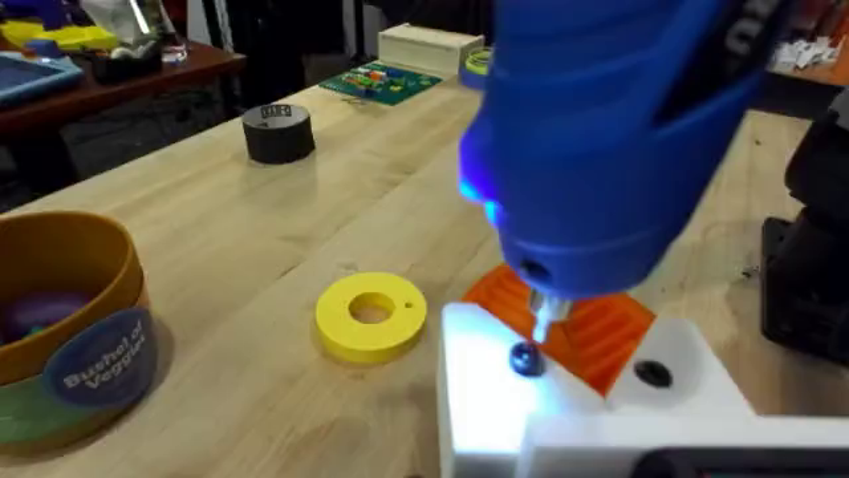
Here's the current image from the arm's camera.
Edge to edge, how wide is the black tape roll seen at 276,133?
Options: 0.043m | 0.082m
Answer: 0.082m
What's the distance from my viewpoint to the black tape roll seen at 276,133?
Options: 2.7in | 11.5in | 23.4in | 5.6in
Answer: 23.4in
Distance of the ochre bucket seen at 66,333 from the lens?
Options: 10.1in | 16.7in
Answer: 10.1in
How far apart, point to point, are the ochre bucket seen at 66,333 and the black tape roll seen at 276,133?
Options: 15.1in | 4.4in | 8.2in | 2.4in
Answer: 15.1in
